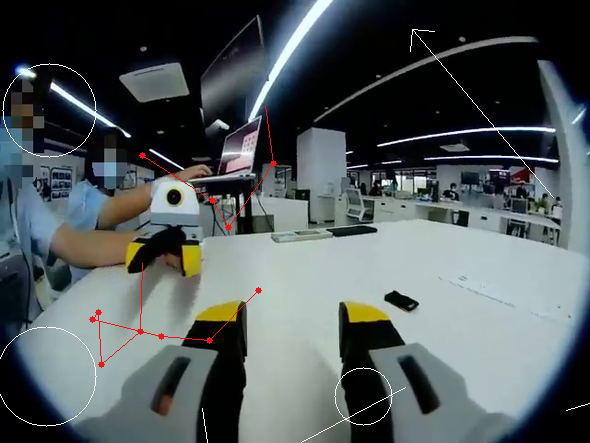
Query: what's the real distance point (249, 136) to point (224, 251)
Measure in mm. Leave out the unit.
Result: 528
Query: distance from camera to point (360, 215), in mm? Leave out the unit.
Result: 3186
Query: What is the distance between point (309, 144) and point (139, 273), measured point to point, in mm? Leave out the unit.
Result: 4968
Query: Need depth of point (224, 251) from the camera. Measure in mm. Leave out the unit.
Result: 391
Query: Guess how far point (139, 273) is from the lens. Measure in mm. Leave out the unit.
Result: 243
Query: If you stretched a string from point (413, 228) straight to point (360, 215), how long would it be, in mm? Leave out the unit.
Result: 2713
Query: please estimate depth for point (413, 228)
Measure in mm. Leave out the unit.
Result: 572
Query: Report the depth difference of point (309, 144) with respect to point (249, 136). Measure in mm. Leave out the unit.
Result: 3997
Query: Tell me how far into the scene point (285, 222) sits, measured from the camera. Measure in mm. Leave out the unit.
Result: 2012
